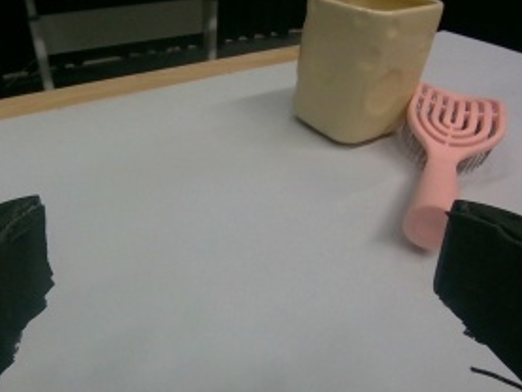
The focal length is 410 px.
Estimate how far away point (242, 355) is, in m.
0.199
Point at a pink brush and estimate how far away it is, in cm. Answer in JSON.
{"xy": [451, 134], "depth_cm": 31.9}
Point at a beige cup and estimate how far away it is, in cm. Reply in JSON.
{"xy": [372, 25], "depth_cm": 28.9}
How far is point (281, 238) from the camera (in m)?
0.264
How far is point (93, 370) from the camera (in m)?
0.191
